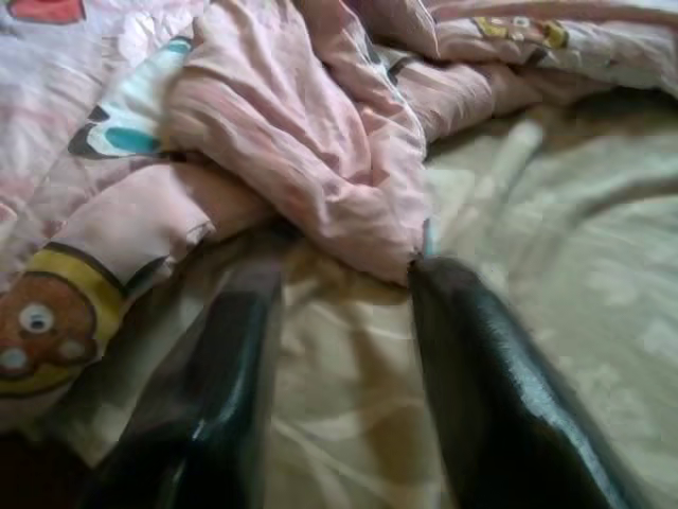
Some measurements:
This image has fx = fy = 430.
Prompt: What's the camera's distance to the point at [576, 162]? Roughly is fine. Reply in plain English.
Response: 329mm.

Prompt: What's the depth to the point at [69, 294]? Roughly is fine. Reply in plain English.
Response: About 182mm.

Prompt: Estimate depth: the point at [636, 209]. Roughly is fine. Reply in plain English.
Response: Around 301mm.

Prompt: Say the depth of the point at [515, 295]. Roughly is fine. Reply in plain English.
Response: Somewhere near 253mm.

